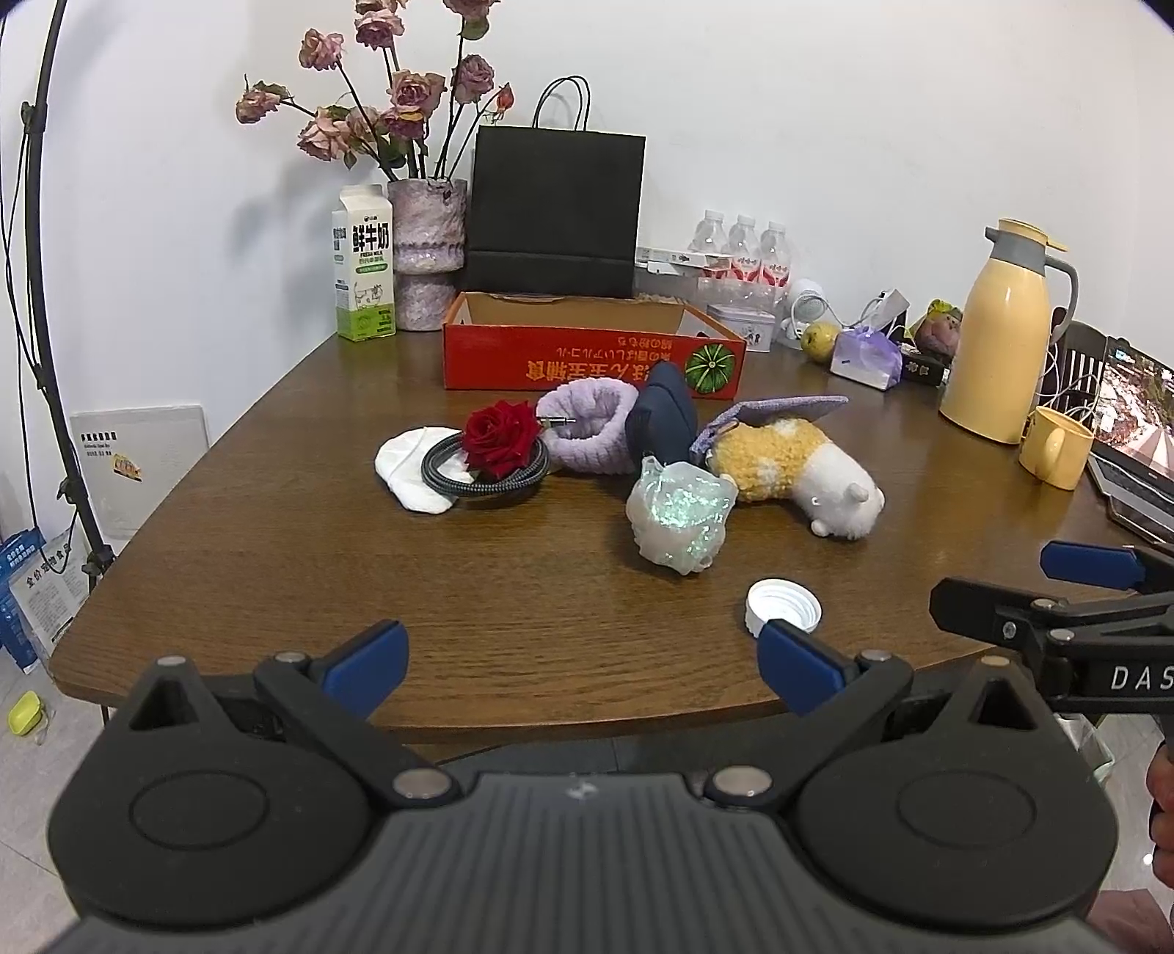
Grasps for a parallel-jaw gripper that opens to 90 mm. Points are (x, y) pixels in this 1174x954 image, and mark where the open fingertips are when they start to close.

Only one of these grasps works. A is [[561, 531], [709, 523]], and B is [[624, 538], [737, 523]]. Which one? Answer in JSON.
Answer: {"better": "B", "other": "finger_hits_object"}

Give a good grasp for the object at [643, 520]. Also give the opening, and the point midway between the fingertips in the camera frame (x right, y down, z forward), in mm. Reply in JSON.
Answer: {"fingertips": [[605, 519], [748, 534]], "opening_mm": 84, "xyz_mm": [54, 22, 311]}

